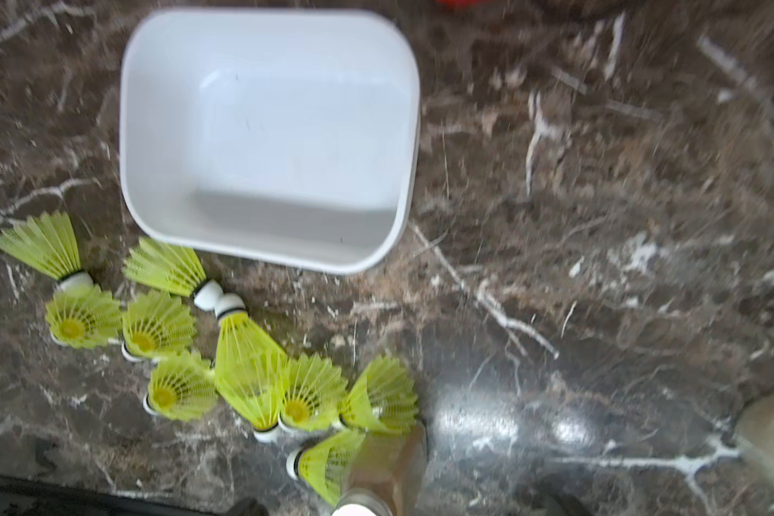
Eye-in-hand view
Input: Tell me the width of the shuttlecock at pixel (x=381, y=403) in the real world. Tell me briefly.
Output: roughly 5.9 cm
